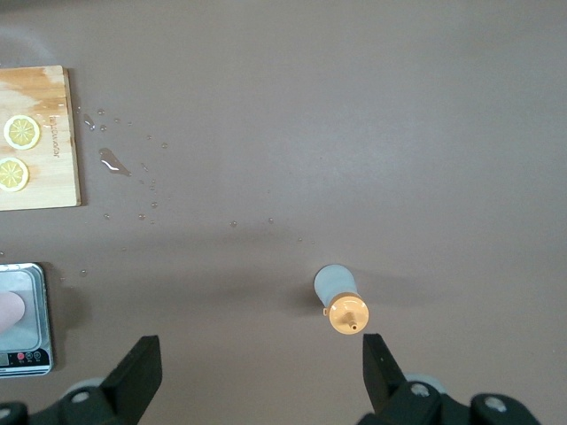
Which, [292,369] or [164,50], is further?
[292,369]

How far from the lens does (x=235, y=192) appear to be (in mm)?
605

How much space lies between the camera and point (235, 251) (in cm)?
61.3

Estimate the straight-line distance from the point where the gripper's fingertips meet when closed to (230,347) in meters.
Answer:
0.505

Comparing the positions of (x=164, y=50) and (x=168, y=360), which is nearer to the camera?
(x=164, y=50)

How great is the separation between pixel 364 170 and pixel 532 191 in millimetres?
299

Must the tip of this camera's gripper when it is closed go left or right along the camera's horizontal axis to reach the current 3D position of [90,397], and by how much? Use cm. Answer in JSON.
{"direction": "left", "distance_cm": 4.8}

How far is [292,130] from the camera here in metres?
0.596

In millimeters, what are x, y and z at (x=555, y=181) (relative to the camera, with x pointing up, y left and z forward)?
(56, -473, 596)

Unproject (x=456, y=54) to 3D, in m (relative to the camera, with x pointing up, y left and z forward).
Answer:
(0.274, -0.293, 0.583)

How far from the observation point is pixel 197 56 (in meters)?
0.589

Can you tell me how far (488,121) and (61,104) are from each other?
73.6 cm

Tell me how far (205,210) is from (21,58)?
41.2 cm

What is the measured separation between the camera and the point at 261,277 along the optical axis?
61.5 centimetres

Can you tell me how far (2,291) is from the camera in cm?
57.7

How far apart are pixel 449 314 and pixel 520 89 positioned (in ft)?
1.354

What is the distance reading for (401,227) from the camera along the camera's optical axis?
60.6 cm

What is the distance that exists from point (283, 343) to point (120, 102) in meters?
0.517

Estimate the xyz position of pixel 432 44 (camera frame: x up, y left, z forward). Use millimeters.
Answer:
(290, -252, 582)

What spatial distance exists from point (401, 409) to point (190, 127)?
1.899ft

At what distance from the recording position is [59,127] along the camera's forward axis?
0.584 m

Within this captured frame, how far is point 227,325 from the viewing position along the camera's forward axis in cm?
62.2

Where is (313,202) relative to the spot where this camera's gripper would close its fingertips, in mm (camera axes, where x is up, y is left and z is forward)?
(80, -59, 441)

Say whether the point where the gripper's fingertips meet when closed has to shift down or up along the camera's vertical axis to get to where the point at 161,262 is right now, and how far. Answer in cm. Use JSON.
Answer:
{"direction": "down", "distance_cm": 2.8}
